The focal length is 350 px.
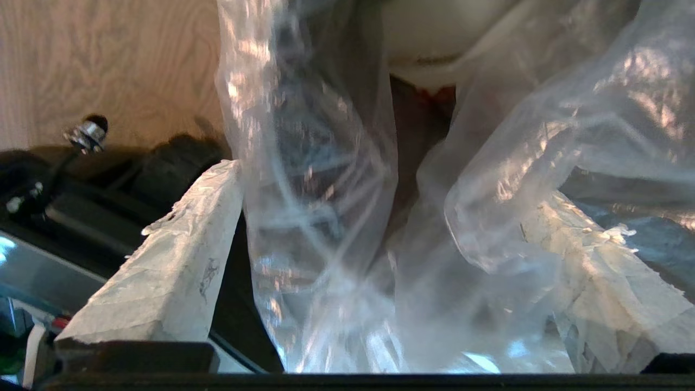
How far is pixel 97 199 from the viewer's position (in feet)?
1.13

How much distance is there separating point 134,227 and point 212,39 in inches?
8.83

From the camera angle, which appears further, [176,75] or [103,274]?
[176,75]

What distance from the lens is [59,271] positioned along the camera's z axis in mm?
303

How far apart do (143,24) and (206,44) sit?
79mm

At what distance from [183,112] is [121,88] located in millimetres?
89

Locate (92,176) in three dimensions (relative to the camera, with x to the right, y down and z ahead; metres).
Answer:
(-0.282, -0.024, 0.382)

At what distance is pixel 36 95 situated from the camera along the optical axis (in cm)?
51.1

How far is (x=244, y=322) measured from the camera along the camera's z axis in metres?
0.38

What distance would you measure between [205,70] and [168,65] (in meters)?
0.05

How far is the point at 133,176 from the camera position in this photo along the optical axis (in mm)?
406

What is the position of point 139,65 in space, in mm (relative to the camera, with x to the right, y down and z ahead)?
(-262, -167, 436)

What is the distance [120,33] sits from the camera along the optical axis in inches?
16.34

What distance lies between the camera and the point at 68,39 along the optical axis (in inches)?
17.26

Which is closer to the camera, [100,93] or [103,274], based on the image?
[103,274]

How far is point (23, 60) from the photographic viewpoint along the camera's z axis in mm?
478

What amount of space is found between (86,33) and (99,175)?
7.20 inches

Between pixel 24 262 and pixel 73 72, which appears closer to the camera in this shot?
pixel 24 262

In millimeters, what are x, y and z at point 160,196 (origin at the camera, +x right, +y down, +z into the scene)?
(-216, -2, 400)

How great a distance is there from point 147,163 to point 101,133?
58mm

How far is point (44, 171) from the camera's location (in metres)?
0.34
